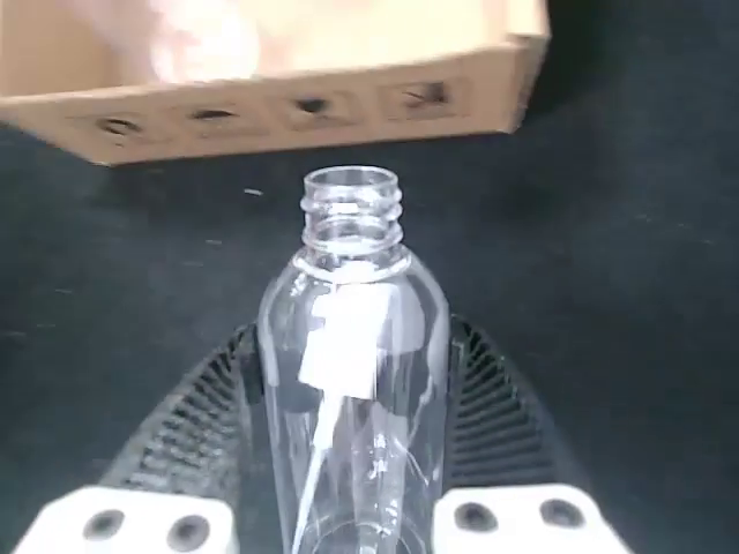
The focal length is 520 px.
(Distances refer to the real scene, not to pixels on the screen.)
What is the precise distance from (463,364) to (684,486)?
8.5 cm

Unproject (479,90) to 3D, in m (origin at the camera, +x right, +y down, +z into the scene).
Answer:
(0.031, -0.048, 0.141)

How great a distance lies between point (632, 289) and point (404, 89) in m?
0.090

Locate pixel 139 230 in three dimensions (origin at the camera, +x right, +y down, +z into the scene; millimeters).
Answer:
(-84, -15, 196)

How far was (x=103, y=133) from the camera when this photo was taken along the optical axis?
16.9 centimetres

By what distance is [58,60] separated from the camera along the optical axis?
6.66 inches

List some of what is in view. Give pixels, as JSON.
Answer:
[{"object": "uncapped clear bottle", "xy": [352, 247]}]

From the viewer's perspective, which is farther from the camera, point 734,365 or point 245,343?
point 734,365

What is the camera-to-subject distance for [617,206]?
0.162 meters

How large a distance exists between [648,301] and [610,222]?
0.026 metres

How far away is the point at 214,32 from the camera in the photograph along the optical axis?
199mm

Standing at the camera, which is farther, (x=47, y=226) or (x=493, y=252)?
(x=47, y=226)

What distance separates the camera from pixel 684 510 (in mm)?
146

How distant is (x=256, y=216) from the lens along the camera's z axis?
18.7cm

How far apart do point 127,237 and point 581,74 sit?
0.169 m

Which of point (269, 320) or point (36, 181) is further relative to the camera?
point (36, 181)

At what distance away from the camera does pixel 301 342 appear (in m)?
0.110

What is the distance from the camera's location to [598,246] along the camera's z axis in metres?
0.161
